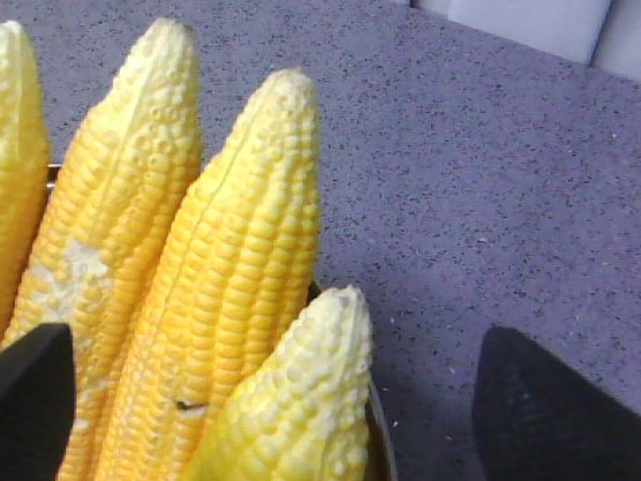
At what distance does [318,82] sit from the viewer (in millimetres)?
446

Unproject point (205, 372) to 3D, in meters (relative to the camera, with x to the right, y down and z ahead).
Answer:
(-0.031, 0.036, 0.178)

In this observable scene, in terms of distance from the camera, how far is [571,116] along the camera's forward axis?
420 millimetres

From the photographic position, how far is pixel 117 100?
0.618 ft

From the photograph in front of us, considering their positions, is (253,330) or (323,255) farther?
(323,255)

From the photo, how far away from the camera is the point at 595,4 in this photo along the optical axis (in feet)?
1.336

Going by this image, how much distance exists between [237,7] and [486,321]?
0.302 m

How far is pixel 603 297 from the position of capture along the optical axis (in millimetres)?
351

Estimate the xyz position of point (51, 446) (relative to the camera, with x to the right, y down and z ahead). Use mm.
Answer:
(-39, 30, 96)

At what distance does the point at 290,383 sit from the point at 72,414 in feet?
0.182

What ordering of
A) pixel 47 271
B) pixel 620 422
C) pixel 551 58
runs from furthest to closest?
pixel 551 58, pixel 47 271, pixel 620 422

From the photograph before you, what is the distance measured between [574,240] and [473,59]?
0.151 m

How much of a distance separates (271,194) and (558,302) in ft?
0.755

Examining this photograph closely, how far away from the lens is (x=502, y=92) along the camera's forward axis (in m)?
0.433

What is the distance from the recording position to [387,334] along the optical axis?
34.3cm

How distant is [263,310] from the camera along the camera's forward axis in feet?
0.573

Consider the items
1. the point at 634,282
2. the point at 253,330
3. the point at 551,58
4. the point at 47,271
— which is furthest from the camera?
the point at 551,58

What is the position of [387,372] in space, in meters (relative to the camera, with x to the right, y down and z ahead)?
(0.032, 0.065, 0.333)

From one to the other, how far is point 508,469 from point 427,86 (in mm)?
367

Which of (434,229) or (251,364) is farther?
(434,229)

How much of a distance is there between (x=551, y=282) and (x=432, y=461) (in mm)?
115

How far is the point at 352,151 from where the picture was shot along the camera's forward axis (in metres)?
0.411

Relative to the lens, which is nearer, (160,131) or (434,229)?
(160,131)
